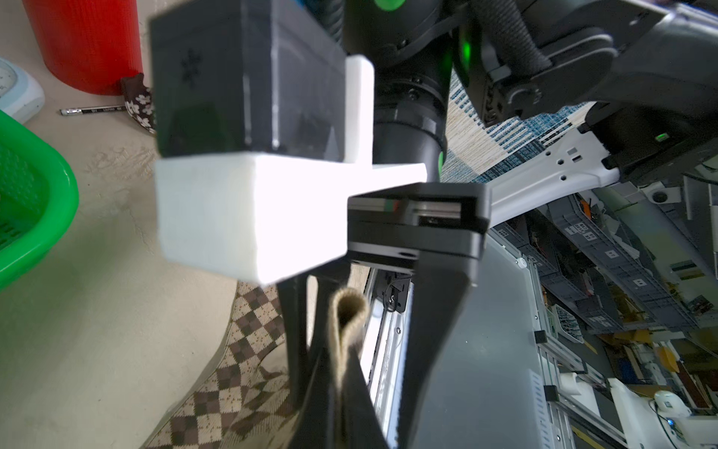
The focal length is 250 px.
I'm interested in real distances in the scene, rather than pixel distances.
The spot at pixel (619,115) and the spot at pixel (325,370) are 38.5 cm apart.
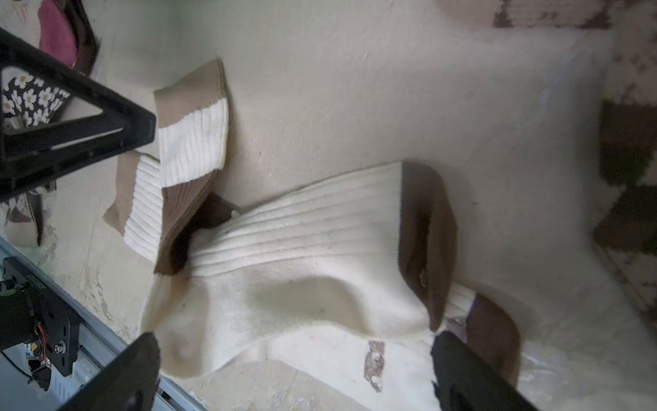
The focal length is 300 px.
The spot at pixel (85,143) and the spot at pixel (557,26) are 20.6 cm apart.
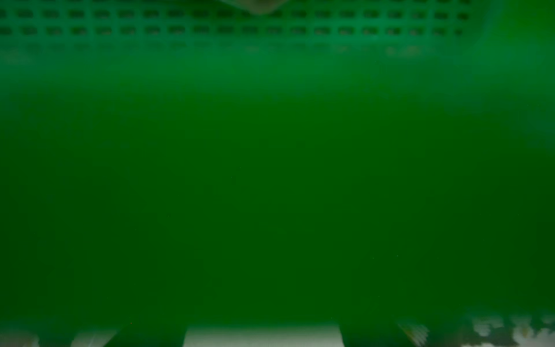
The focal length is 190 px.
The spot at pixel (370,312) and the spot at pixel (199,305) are 9.5 cm apart.
